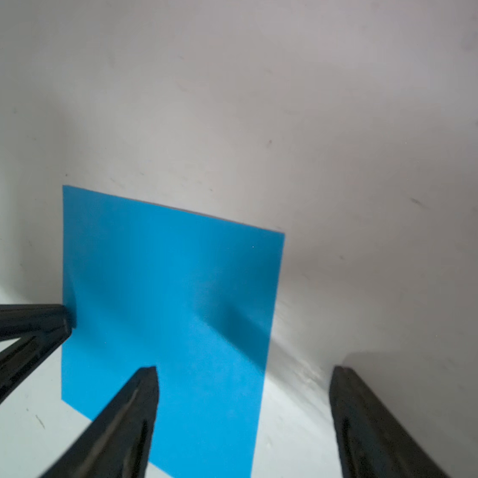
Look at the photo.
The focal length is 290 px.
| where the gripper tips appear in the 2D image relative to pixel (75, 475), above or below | Above |
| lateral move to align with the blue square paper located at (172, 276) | Left 1 inch |
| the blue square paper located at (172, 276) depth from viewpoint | 5 inches |
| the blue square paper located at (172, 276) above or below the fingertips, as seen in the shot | Above |
